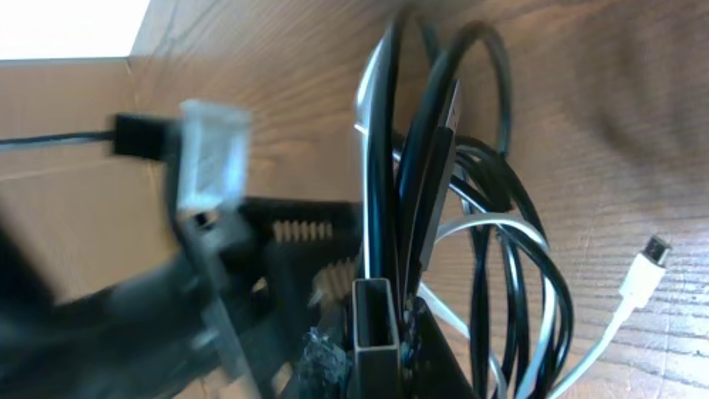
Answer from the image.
From the lens, point (324,189) is about 42.7 cm away.
From the lens, point (625,243) is about 21.5 cm away.
From the lens, point (381,152) is about 10.8 cm away.
